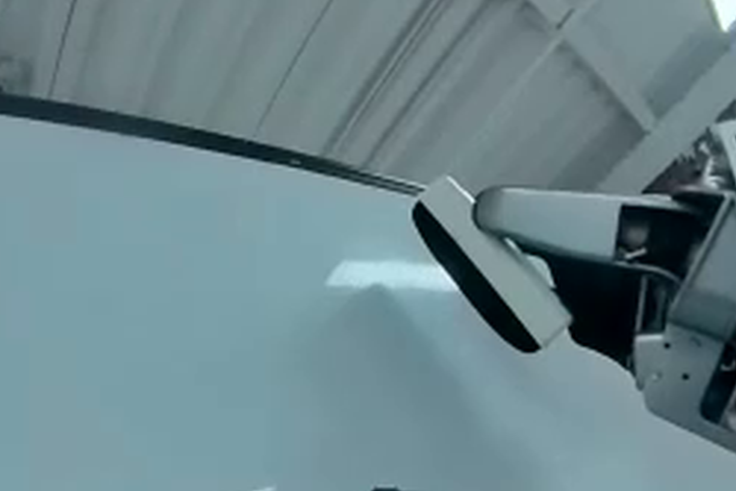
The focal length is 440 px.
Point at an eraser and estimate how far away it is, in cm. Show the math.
Position in the image: (493, 271)
Edges: (419, 195), (553, 339)
Size in pixels = √((553 - 419)² + (339 - 195)²) = 197 px
Physical size ≈ 10.8 cm
Distance = focal length × physical size / size in pixels = 440 × 10.8 / 197 = 24.1 cm
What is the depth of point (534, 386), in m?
0.294
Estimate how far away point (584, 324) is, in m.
0.243
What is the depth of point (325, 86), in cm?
154.6
